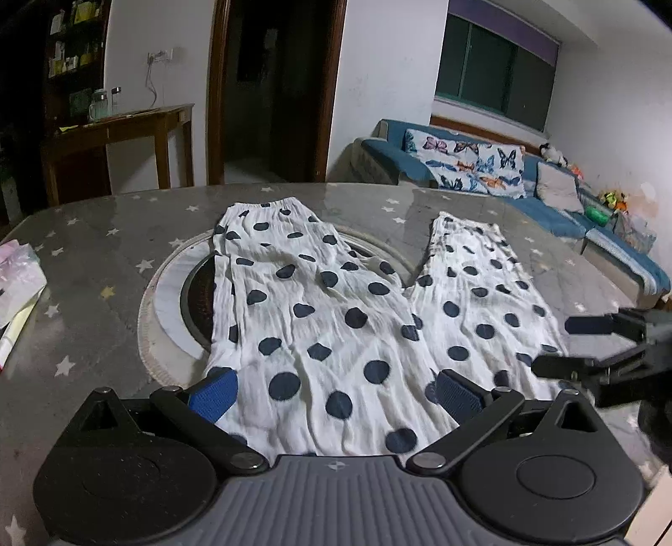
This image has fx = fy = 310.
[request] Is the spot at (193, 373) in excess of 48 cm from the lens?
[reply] No
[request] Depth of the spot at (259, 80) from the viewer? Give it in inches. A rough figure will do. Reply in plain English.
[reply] From where the picture was taken, the spot at (259, 80) is about 85 in away.
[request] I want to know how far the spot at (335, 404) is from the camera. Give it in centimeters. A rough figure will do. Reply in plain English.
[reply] In camera coordinates, the spot at (335, 404) has a depth of 19 cm.
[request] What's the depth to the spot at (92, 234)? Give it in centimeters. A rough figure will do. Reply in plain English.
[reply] Seen from the camera, the spot at (92, 234) lies at a depth of 35 cm.
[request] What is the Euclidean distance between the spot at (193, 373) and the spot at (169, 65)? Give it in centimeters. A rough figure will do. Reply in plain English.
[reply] A string stretched from the spot at (193, 373) to the spot at (169, 65) would measure 225 cm.
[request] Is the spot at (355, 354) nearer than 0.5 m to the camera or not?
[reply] Yes
